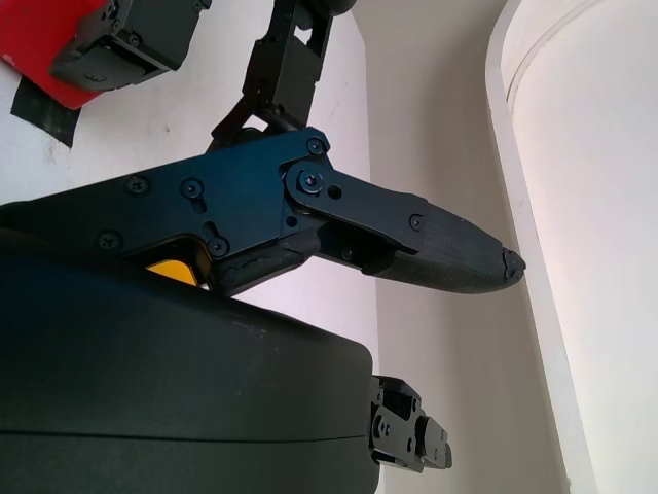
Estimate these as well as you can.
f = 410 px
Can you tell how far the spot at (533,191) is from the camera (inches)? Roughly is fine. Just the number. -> 34
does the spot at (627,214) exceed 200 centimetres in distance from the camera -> no
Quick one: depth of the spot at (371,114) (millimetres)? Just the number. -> 975
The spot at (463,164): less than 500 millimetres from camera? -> no
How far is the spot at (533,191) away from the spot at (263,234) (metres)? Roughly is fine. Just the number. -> 0.91
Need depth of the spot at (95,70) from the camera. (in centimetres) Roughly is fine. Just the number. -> 17
